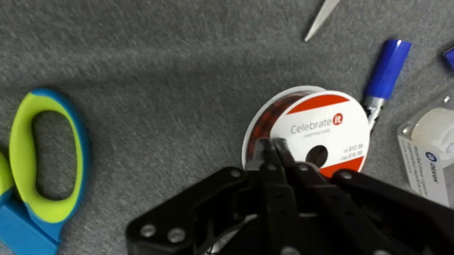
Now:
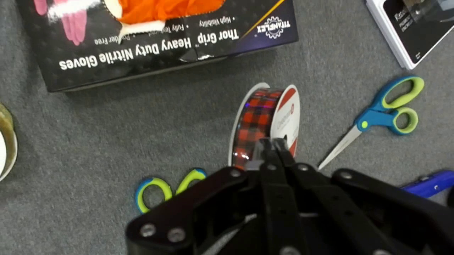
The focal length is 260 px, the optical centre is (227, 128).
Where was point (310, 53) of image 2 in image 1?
out of view
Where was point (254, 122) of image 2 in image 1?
moved
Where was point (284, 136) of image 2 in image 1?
moved
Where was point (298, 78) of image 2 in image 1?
out of view
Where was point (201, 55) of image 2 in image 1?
out of view
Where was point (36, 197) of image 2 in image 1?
out of view
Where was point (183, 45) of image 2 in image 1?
out of view
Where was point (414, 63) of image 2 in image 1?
out of view
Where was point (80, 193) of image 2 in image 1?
out of view
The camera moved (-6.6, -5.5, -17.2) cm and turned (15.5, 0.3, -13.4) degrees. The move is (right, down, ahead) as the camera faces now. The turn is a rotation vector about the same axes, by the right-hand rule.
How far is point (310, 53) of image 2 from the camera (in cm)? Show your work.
In image 1: out of view, so can't triangulate
Depth by eye ≈ 34.1 cm
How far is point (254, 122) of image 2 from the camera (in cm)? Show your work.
In image 1: it moved, so can't triangulate
Depth by eye ≈ 19.0 cm
